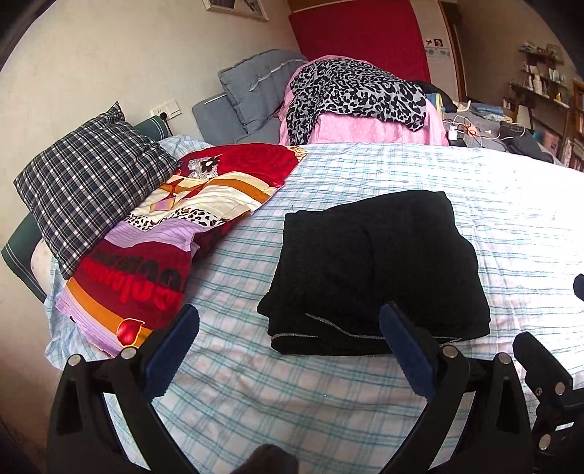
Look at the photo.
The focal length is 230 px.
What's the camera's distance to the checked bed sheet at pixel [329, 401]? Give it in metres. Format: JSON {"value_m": 0.187}
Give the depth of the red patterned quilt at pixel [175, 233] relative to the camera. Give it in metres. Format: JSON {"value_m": 0.327}
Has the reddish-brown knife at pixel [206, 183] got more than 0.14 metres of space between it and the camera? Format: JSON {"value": null}
